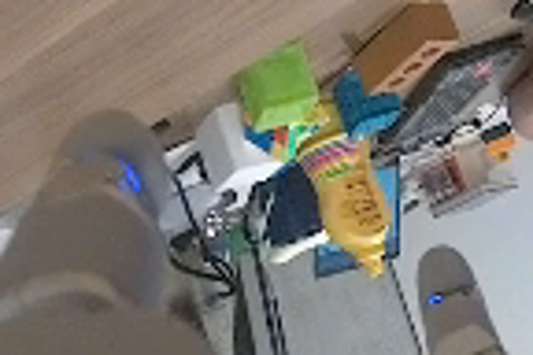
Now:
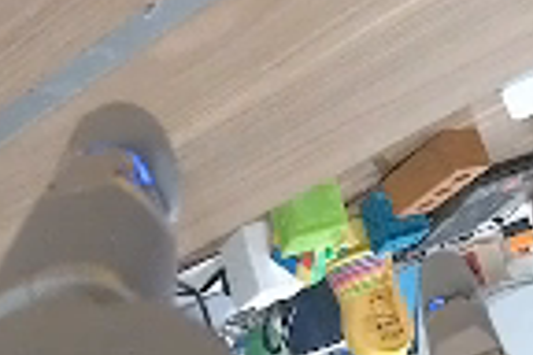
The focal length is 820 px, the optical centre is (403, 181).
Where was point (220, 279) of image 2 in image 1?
[196, 162]
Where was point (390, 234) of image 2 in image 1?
[363, 115]
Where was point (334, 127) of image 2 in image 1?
out of view
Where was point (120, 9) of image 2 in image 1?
out of view
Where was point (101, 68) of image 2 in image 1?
out of view
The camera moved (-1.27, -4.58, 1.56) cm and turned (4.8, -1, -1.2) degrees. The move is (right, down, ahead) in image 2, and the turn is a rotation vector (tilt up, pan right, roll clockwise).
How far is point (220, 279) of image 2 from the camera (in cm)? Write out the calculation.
In image 1: (196, 162)
Lens distortion: small, but non-square pixels can throw off triangulation
Depth ≈ 87.8 cm
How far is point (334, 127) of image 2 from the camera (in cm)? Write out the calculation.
In image 1: out of view, so can't triangulate
Depth ≈ 49.6 cm
